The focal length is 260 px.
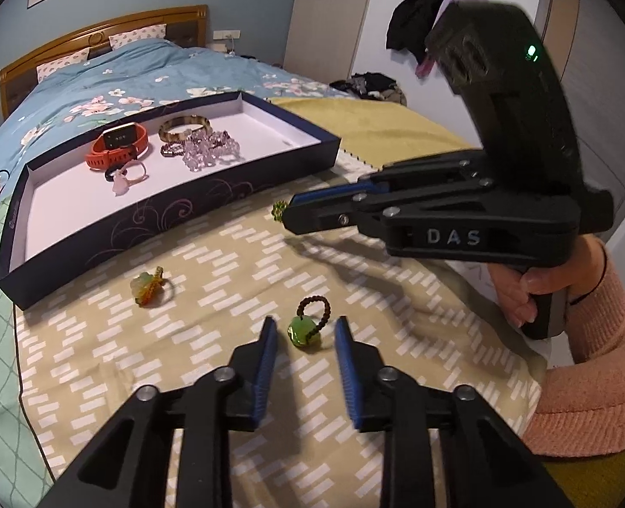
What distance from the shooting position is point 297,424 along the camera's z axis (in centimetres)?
9.9

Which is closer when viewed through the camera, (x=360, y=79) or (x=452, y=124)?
(x=452, y=124)

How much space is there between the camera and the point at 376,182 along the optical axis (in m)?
0.150

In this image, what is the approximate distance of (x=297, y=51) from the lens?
194.6 cm

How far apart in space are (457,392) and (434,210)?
0.067m

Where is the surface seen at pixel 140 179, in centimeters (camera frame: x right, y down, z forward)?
(-14.7, -6.4, 18.4)

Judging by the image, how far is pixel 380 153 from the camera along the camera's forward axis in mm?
295

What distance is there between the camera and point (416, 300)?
0.158 m

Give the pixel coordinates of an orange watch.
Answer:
(117,147)

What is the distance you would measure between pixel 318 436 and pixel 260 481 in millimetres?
34

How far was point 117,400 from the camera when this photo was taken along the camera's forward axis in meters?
0.083

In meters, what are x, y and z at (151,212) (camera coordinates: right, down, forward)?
(-0.099, -0.026, 0.138)

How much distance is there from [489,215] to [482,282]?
13.2cm

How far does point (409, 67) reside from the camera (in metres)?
1.333

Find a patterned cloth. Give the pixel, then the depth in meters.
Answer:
[226, 256], 0.154 meters

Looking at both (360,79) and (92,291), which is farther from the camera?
(360,79)

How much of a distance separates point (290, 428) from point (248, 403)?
0.146 ft

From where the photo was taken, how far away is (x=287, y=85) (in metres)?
0.786

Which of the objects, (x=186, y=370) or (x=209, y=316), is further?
(x=209, y=316)
